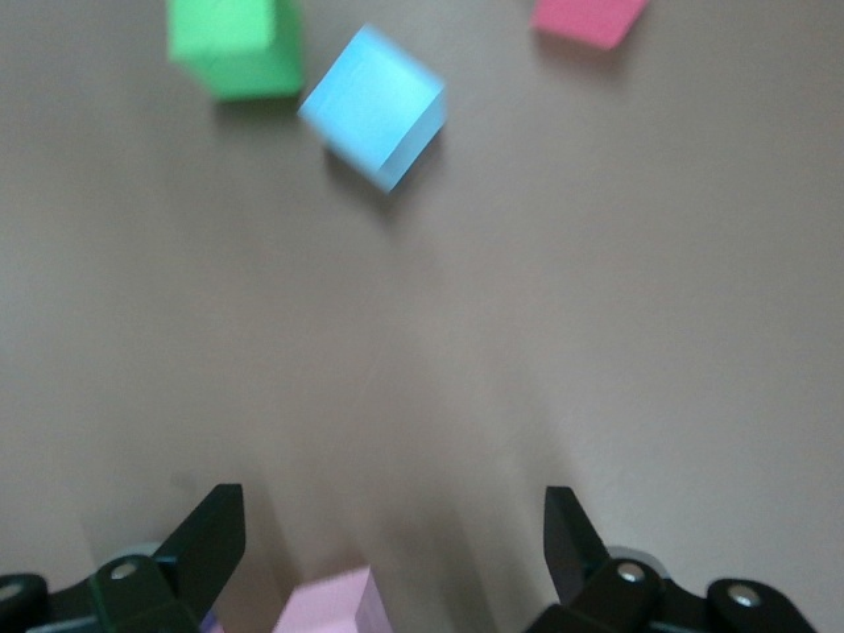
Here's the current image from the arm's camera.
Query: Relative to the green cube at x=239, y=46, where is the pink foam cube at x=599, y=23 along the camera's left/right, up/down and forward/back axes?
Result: 8.7 inches right; 1.1 inches up; 1.0 inches forward
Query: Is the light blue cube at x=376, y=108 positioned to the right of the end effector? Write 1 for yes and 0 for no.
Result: 0
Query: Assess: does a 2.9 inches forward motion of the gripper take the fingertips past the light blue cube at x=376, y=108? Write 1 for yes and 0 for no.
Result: 0
